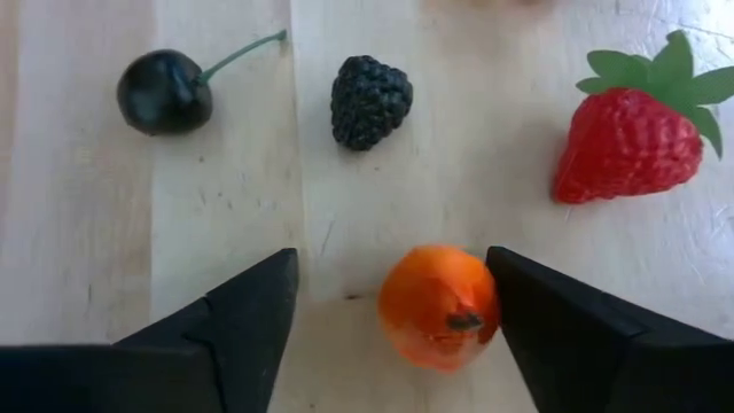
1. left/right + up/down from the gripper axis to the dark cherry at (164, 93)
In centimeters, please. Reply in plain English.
To center the dark cherry at (164, 93) on the tool axis, the gripper moves 6.3 centimeters to the left and 4.8 centimeters up.
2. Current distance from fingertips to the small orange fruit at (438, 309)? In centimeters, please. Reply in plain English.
The straight-line distance between the gripper tips and the small orange fruit at (438, 309) is 2.9 centimeters.
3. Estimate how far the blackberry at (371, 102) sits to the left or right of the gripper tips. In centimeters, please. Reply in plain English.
I need to move sideways to line up with the blackberry at (371, 102), and the move is 0.9 centimeters to the left.
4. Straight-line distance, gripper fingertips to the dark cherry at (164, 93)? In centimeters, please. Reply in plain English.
The gap between the jaw tips and the dark cherry at (164, 93) is about 8.0 centimeters.
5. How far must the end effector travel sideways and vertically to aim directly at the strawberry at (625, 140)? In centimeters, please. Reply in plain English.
For a straight-on approach to the strawberry at (625, 140), shift the end effector 5.5 centimeters to the right and 3.8 centimeters up.
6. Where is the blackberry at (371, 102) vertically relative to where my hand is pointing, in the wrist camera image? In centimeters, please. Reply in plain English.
Seen from the wrist camera, the blackberry at (371, 102) sits off the gripper axis vertically, at 4.6 centimeters up.
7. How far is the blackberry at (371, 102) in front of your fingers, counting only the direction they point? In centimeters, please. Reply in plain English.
Measured along the approach axis, the fingertips are short of the blackberry at (371, 102) by 1.0 centimeters.
